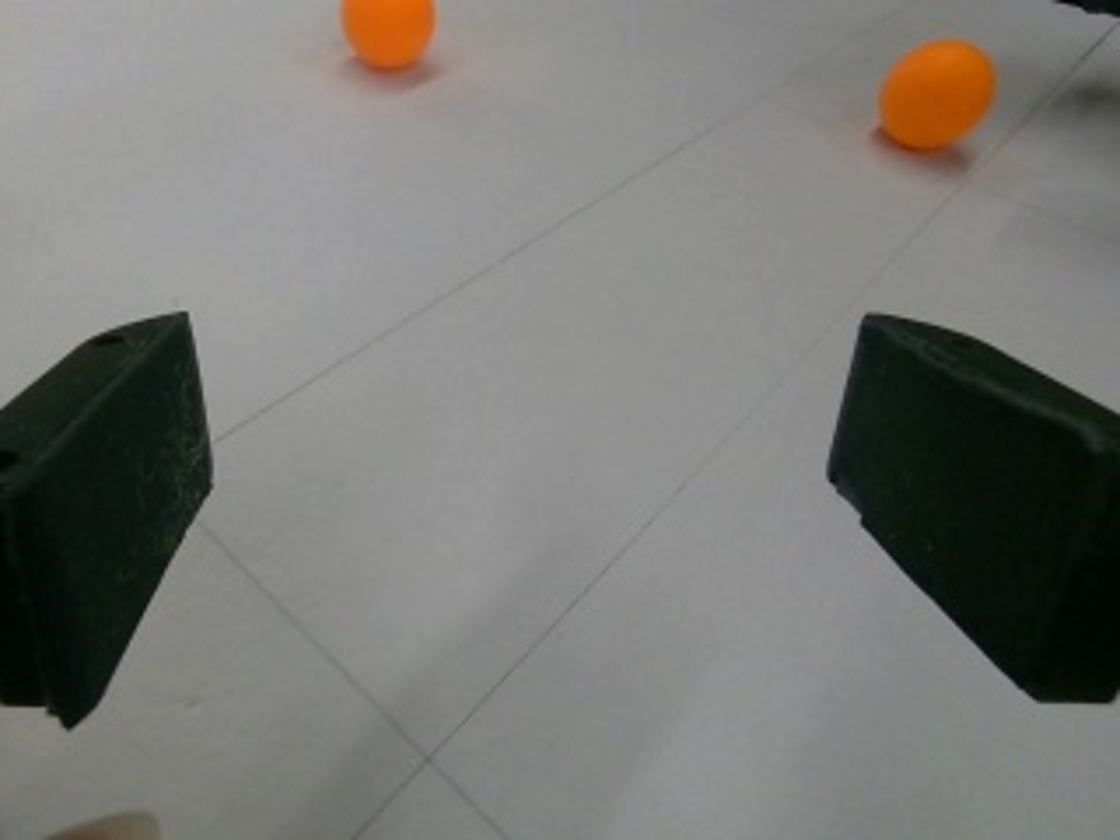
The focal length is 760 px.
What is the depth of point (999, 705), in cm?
15.6
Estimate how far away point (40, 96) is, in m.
0.296
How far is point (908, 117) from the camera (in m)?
0.301
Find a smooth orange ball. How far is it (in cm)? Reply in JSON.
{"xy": [939, 85], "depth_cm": 29.1}
